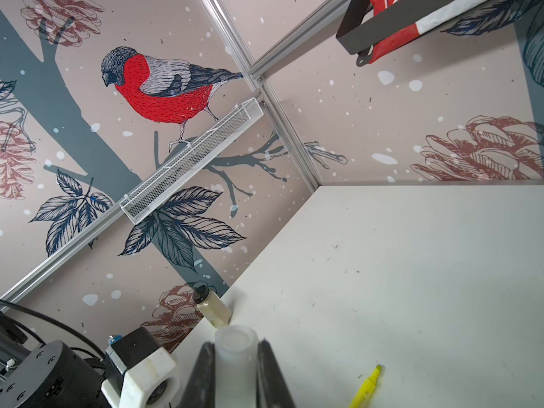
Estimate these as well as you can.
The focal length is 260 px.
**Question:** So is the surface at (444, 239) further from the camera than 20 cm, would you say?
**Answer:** yes

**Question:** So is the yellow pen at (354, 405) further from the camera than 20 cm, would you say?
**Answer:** yes

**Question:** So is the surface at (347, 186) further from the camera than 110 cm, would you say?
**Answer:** no

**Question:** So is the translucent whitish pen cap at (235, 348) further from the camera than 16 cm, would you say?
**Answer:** no

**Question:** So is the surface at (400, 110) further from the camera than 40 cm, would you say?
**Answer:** yes

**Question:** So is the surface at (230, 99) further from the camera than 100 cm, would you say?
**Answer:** no

